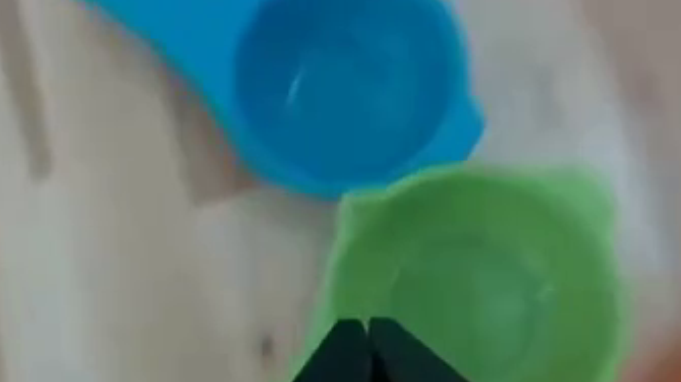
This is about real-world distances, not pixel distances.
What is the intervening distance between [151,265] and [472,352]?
4.08 inches

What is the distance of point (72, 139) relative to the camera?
221 millimetres

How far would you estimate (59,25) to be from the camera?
23.0cm

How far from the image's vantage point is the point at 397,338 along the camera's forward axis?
96mm

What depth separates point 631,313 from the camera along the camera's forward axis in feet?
0.621

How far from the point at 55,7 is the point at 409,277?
156 millimetres

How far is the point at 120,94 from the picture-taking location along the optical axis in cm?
22.2

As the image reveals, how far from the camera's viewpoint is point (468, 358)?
18.9 cm

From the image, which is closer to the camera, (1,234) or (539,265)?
(539,265)

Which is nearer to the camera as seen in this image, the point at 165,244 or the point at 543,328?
the point at 543,328

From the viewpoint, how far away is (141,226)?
0.697ft

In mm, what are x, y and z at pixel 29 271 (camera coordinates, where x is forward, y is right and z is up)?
(214, -106, -27)

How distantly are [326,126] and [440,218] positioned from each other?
4.5 centimetres

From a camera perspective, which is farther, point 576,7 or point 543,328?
point 576,7

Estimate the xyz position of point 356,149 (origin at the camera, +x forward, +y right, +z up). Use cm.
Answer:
(20.1, 0.4, 1.2)

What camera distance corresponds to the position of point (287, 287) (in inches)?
7.97

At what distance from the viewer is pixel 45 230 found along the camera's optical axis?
21.6cm

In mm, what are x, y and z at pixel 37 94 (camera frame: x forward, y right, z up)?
(226, -107, 34)

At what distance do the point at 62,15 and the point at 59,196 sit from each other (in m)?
0.065

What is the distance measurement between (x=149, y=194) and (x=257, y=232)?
3.9 centimetres

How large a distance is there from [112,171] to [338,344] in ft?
0.489
